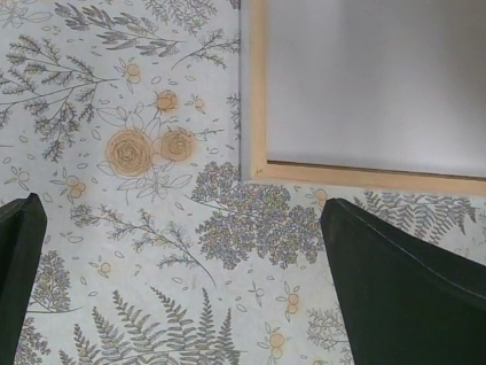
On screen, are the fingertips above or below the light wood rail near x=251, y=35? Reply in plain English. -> The fingertips appear below the light wood rail near x=251, y=35 in the picture.
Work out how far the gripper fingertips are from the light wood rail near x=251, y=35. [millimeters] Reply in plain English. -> The gap between the jaw tips and the light wood rail near x=251, y=35 is about 335 millimetres.
